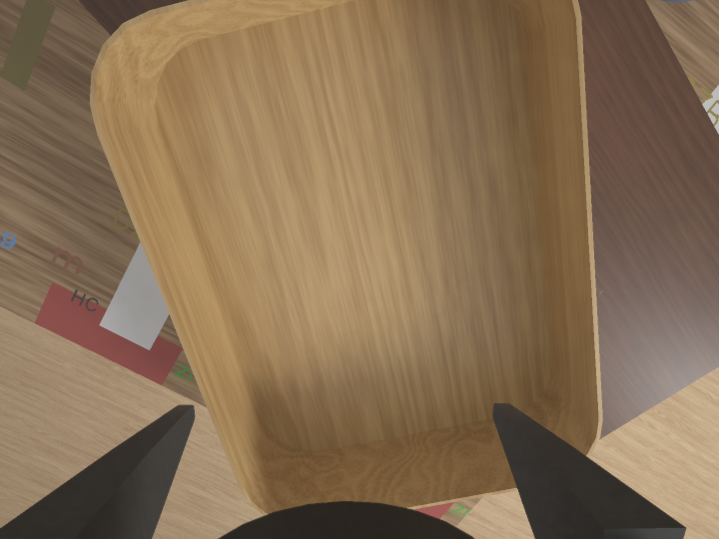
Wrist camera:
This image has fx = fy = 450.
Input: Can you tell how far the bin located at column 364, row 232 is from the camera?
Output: 11 inches
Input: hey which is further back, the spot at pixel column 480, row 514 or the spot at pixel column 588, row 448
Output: the spot at pixel column 480, row 514
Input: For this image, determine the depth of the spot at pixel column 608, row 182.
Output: 11 inches
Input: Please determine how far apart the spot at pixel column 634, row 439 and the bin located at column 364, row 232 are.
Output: 57 inches
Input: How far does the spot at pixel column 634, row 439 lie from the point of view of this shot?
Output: 53 inches
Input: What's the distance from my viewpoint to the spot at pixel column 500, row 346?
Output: 12 inches
